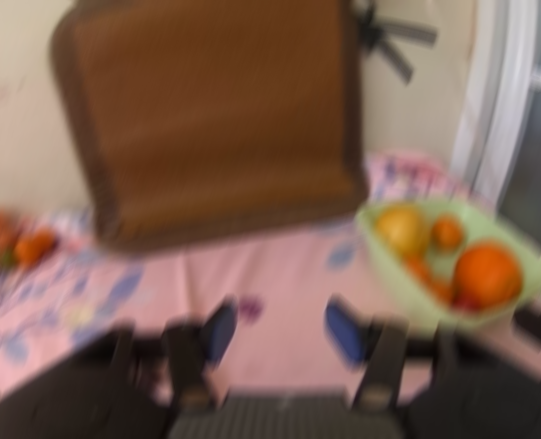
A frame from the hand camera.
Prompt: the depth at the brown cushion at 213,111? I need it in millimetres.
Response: 351 millimeters

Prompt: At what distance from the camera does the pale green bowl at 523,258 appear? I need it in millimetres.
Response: 235 millimeters

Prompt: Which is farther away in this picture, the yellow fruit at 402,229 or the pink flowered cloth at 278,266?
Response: The pink flowered cloth

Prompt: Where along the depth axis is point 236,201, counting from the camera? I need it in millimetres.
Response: 395 millimeters

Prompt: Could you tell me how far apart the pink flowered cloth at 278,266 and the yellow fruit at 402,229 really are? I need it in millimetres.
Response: 126 millimeters

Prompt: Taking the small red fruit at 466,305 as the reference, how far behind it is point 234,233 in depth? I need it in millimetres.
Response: 160 millimeters

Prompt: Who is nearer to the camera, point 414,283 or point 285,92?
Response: Point 414,283

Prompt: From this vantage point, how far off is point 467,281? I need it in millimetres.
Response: 211 millimeters

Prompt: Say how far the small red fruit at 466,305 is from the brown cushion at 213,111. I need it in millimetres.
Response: 336 millimeters

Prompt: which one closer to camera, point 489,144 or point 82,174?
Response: Point 82,174

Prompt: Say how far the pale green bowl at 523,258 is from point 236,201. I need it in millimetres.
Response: 351 millimeters

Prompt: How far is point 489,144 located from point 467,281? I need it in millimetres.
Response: 400 millimeters

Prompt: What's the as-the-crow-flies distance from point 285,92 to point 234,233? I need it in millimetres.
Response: 187 millimeters

